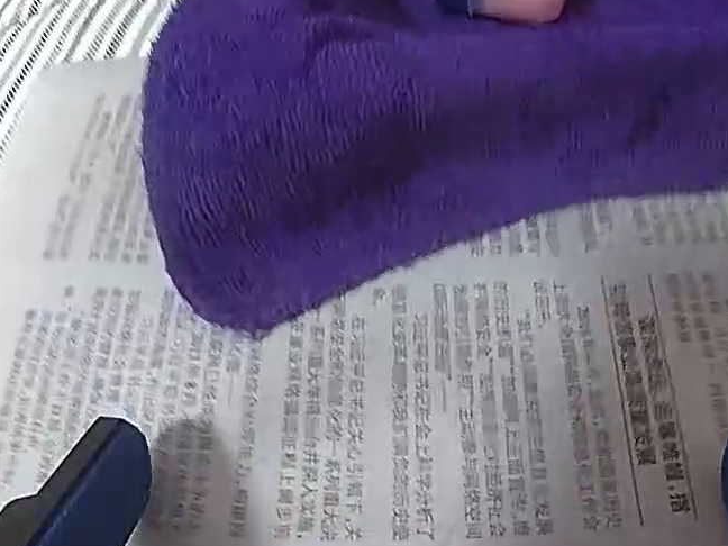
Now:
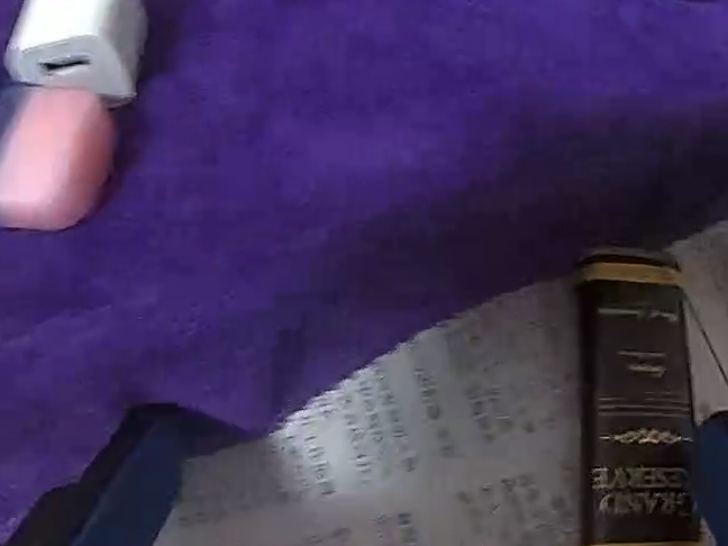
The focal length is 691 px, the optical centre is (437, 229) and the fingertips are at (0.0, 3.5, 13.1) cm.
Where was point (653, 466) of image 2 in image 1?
out of view
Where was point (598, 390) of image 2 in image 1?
out of view
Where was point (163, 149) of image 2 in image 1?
[611, 0]
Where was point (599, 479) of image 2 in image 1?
out of view
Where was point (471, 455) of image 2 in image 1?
out of view
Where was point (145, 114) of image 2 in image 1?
out of view
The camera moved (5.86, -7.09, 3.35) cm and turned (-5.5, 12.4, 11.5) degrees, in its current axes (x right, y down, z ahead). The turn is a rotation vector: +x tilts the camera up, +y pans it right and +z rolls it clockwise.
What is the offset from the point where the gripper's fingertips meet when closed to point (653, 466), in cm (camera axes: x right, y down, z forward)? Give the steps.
In image 1: out of view, so can't triangulate
Depth by eye ≈ 11.4 cm
Right of the camera ≈ 3.9 cm
Down from the camera ≈ 4.2 cm
From the fingertips = (right, down, depth) - fingertips = (3.9, 4.2, 11.4) - (0.0, 3.5, 13.1) = (3.9, 0.7, -1.7) cm
Is that point where the fingertips would close? maybe
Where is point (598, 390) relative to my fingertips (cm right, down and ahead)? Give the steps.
In image 1: out of view, so can't triangulate
Depth by eye ≈ 12.3 cm
Right of the camera ≈ 3.0 cm
Down from the camera ≈ 3.0 cm
From the fingertips = (right, down, depth) - fingertips = (3.0, 3.0, 12.3) - (0.0, 3.5, 13.1) = (3.0, -0.5, -0.8) cm
Is that point where the fingertips would close? maybe
